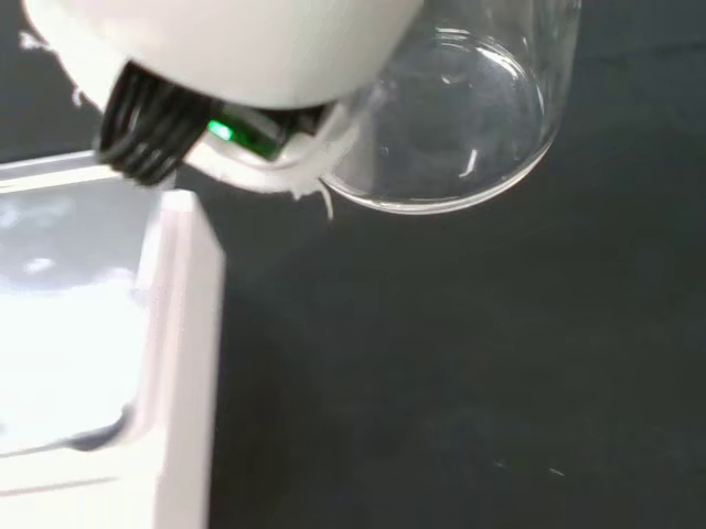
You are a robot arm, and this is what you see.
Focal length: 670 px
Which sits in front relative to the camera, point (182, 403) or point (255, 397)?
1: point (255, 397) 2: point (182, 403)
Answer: 2
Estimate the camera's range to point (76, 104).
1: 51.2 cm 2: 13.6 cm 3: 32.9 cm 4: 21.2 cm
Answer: 1
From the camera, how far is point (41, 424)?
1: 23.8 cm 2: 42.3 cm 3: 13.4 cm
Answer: 1
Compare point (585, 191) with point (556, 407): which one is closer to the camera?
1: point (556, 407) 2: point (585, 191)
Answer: 1
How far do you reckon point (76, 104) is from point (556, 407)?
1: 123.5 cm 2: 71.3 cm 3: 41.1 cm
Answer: 3
